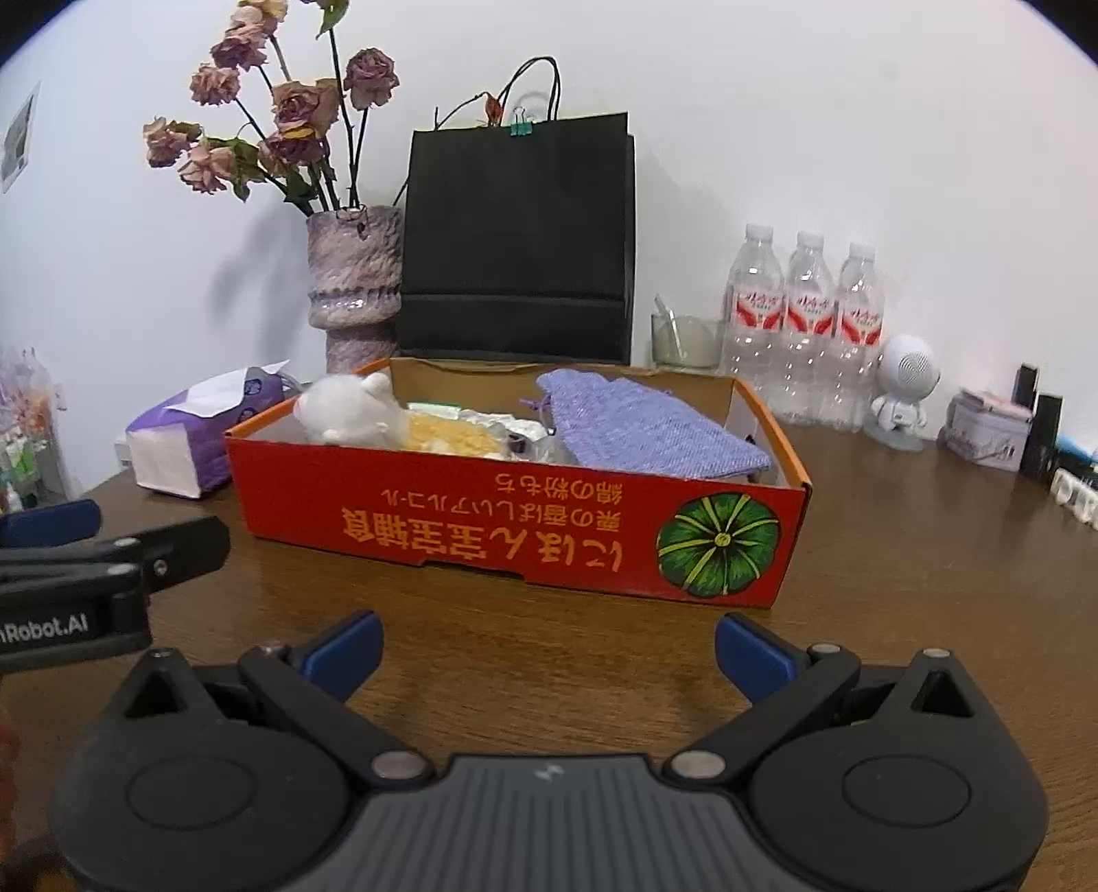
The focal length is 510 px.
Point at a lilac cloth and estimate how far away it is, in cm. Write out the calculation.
Location: (615, 425)
Opposite edges: (552, 414), (756, 446)
Span in pixels = √((756 − 552)² + (446 − 414)²) = 206 px
Physical span ≈ 12.5 cm
Distance from the camera = focal length × physical span / span in pixels = 510 × 12.5 / 206 = 30.9 cm
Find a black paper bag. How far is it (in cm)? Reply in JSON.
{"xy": [520, 230], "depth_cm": 48.5}
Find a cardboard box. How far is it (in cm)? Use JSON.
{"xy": [554, 525], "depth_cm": 24.6}
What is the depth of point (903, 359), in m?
0.469
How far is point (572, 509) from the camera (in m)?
0.240
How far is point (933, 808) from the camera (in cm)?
3.8
